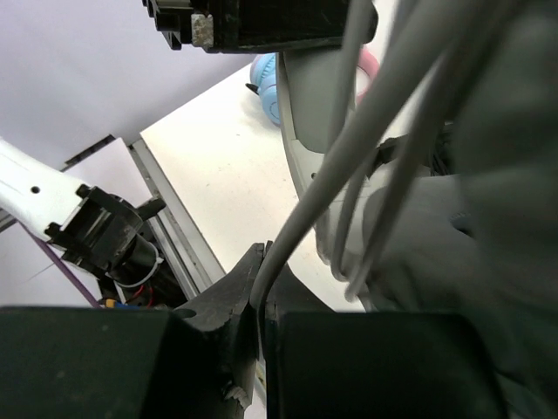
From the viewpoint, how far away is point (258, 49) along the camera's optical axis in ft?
0.416

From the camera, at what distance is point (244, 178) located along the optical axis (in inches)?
19.97

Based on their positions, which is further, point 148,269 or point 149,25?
point 149,25

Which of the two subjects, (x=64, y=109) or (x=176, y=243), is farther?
(x=64, y=109)

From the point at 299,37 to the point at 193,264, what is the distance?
0.375 m

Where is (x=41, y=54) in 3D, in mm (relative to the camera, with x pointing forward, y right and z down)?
(501, -353, -237)

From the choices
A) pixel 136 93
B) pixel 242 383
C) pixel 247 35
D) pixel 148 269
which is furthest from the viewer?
pixel 136 93

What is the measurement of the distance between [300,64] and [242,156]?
38.9 cm

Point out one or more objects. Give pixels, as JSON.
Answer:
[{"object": "grey ear cup", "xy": [488, 218]}, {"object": "thin grey cable", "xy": [321, 190]}]

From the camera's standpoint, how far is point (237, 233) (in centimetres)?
45.8

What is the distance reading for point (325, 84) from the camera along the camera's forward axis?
15.8 cm

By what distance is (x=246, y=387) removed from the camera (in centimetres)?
7.0

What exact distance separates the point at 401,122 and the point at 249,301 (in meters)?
0.469

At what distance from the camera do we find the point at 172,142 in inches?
23.37

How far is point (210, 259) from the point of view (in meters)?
0.454

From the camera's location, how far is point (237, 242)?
1.478ft

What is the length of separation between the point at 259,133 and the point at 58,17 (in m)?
0.329

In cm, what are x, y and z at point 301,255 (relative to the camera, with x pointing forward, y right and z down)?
(41.8, 2.7, 5.0)
